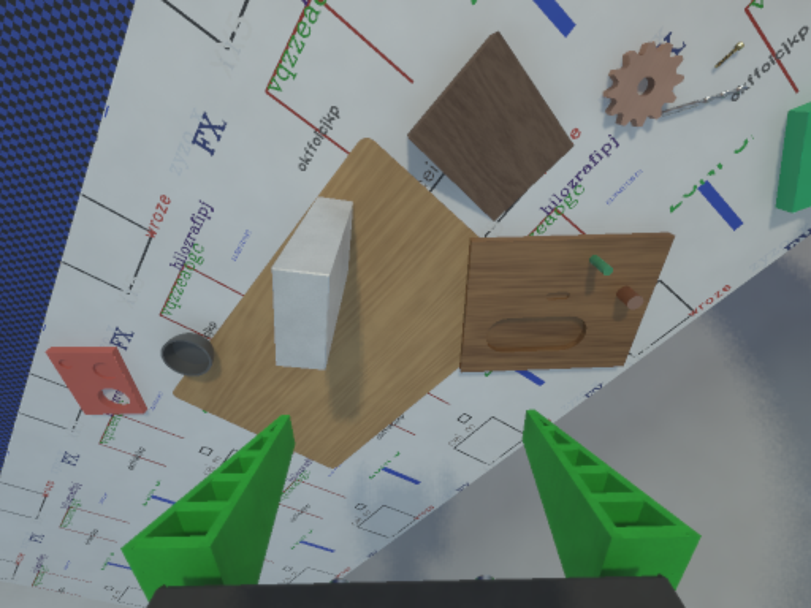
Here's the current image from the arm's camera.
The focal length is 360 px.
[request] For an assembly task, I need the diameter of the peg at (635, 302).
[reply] 0.016 metres
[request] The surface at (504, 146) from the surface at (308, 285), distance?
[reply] 0.213 metres
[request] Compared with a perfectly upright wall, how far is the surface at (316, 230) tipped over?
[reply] 0 deg
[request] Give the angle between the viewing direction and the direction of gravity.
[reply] 32 deg
